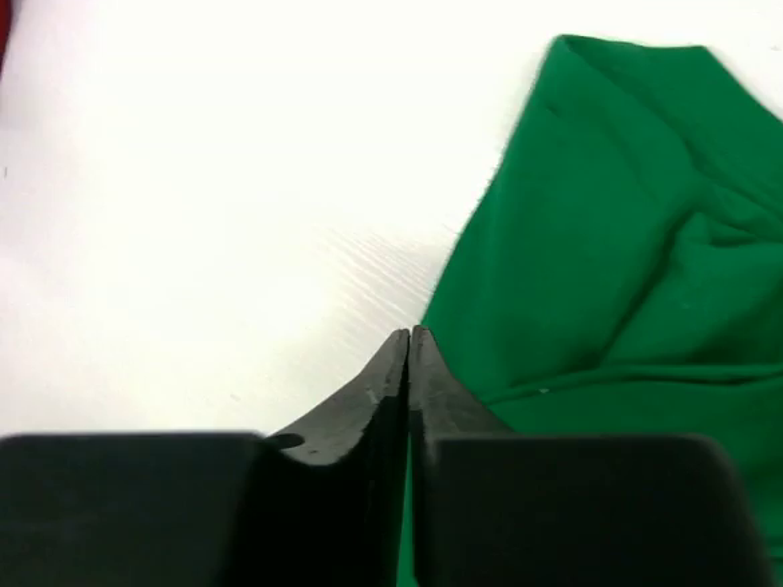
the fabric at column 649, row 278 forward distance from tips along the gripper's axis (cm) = 3
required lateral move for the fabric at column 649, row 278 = right
